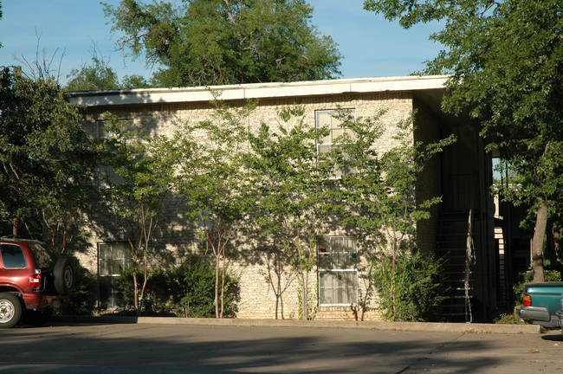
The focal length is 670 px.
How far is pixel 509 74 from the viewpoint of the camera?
15023 mm

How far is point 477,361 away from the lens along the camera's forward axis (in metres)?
10.7

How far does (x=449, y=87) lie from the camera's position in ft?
57.7

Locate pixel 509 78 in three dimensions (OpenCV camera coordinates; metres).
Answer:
(5.14, -2.45, 15.05)

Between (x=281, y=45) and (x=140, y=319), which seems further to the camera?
(x=281, y=45)

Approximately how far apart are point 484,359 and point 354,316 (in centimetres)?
779

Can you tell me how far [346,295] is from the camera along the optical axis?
61.5 feet

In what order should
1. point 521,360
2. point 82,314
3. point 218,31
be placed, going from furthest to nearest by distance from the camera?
point 218,31 > point 82,314 > point 521,360

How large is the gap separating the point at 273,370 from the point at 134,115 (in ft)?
41.0

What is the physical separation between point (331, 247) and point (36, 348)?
9.13 m

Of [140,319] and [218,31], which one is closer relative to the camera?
[140,319]

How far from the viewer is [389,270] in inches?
682

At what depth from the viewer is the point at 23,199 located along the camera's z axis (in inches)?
678

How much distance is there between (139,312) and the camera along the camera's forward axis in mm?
18797

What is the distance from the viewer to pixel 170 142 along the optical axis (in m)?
18.0

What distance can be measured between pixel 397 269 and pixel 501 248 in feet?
64.0

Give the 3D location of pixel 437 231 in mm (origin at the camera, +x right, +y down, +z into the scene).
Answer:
(5150, 1469, 22016)

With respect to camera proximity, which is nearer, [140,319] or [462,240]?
[140,319]

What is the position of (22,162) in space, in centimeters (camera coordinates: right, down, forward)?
(-647, -62, 1672)

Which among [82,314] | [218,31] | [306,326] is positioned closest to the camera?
[306,326]

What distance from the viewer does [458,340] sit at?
1364 centimetres

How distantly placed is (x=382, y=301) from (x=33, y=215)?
33.1 ft

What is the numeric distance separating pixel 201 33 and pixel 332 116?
22626mm
